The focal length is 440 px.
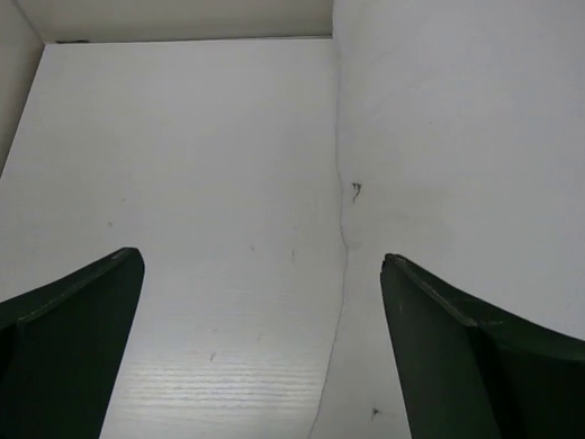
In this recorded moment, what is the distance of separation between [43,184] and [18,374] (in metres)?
0.519

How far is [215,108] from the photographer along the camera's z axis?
22.03 inches

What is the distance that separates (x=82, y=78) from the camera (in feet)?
1.926

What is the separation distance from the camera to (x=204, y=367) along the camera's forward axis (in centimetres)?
43.5

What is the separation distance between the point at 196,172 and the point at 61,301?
0.440 metres

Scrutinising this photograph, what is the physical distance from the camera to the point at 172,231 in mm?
495

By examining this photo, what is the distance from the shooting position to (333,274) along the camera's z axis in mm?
470

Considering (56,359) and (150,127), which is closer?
(56,359)

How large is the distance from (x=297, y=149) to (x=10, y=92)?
1.265 feet

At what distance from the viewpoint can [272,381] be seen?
42.9 cm

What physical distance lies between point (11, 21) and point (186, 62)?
0.753ft

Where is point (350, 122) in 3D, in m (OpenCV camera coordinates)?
(0.060, -0.102, 0.463)

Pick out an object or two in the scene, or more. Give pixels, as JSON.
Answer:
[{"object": "pillow", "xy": [479, 106]}]

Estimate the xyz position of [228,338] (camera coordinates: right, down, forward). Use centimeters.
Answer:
(-6.4, 12.0, 44.6)

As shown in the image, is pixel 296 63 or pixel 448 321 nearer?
pixel 448 321

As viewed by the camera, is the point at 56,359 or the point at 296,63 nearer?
the point at 56,359

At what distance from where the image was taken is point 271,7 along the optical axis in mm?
571

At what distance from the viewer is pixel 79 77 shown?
1.927ft
